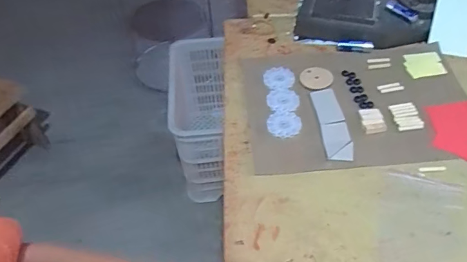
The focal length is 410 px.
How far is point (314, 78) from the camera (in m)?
0.525
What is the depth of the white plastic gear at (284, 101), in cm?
50.0
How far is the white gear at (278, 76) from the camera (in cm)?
52.6
